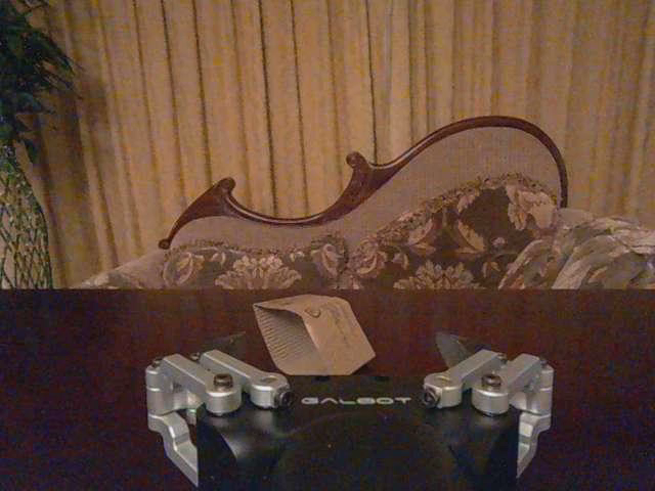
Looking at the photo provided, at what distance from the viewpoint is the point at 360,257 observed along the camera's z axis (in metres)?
1.43

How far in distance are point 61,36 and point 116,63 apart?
0.33 meters

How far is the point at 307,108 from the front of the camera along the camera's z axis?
2116 millimetres

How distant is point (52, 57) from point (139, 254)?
110.3 centimetres

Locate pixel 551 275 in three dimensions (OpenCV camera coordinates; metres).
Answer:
(0.565, 0.068, 0.990)

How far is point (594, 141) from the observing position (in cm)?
198.4

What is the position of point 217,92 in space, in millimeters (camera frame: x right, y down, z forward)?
(-574, -843, 2153)

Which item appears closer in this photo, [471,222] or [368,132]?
[471,222]

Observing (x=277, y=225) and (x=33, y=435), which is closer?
(x=33, y=435)

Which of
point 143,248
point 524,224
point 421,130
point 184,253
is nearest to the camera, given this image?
point 524,224

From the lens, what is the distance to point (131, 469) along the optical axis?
23.6cm

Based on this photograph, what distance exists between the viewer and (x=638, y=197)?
200.6cm

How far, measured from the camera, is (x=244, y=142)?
7.240 feet

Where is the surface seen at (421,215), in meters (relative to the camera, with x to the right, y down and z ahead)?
(0.339, -0.115, 1.395)

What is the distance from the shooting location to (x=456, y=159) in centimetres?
152.3

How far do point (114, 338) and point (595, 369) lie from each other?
0.44m

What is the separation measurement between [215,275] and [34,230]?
1040 millimetres

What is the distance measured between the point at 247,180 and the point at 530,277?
5.400 feet

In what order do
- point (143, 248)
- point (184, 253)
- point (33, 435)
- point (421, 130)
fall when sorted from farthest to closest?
point (143, 248)
point (421, 130)
point (184, 253)
point (33, 435)

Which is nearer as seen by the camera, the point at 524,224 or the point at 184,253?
the point at 524,224

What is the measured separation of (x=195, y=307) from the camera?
479 millimetres

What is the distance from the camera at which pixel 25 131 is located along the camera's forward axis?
1936mm

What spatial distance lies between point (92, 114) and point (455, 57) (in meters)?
2.00
